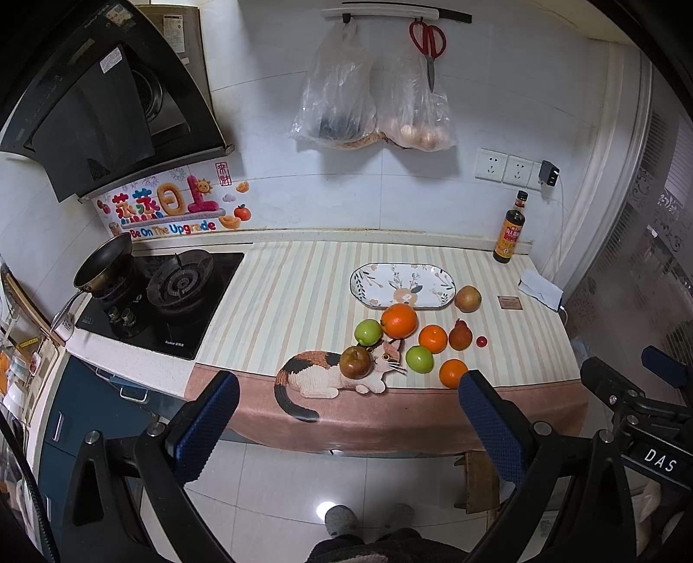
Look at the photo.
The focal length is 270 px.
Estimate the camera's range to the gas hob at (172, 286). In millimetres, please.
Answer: I'd say 712 mm.
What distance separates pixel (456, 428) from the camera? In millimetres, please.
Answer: Its depth is about 459 mm.
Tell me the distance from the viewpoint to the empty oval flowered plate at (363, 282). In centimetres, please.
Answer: The depth is 71.4 cm.
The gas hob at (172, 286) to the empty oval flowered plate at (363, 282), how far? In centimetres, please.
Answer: Looks like 59.9 cm.
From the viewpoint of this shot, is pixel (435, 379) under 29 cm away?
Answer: No.
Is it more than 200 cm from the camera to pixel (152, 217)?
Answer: No.
